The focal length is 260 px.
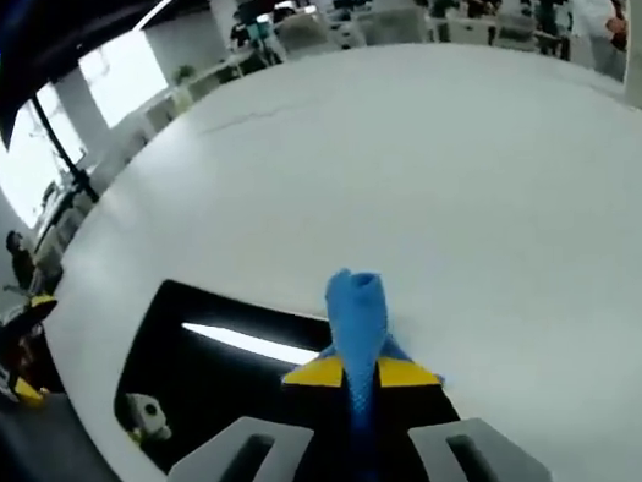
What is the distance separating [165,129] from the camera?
793mm

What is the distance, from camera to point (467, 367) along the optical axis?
0.116m

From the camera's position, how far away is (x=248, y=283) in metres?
0.200

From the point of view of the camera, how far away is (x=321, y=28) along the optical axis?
4.748 feet

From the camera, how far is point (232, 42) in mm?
3202

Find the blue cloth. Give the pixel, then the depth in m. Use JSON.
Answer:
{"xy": [357, 310], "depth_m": 0.109}

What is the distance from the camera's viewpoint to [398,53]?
597 mm

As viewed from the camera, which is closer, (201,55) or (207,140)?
(207,140)

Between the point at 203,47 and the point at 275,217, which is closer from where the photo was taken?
the point at 275,217

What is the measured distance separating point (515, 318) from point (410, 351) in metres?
0.071

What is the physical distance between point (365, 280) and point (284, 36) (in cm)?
214.6

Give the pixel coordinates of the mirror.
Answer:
(206, 365)

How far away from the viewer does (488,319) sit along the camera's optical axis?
128 millimetres

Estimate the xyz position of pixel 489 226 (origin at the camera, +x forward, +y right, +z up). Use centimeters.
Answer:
(16.7, 12.8, 1.1)

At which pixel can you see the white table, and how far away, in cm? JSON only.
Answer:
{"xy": [455, 187], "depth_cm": 20.2}

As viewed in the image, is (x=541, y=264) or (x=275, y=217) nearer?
(x=541, y=264)

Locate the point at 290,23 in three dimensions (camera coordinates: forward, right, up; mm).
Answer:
(1426, -279, 1624)

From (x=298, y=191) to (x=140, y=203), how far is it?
1.143ft

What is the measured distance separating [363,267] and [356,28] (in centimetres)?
182.9

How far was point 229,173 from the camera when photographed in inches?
13.13
